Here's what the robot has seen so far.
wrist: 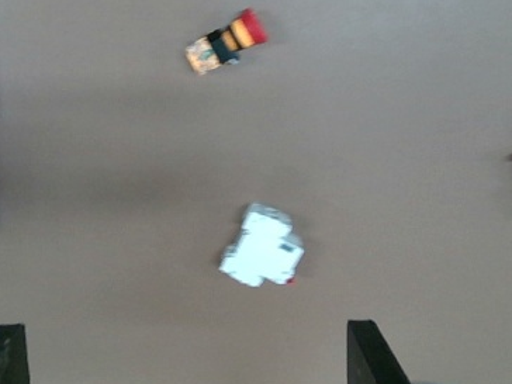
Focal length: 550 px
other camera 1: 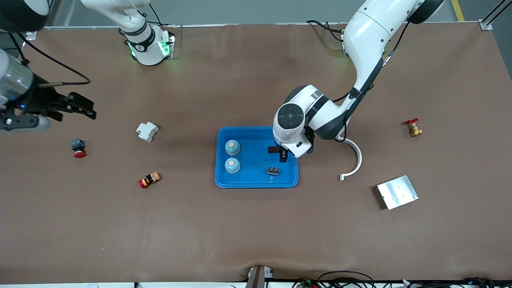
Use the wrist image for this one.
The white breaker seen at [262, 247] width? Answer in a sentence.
The width across the white breaker seen at [262, 247] works out to 6.9 cm.

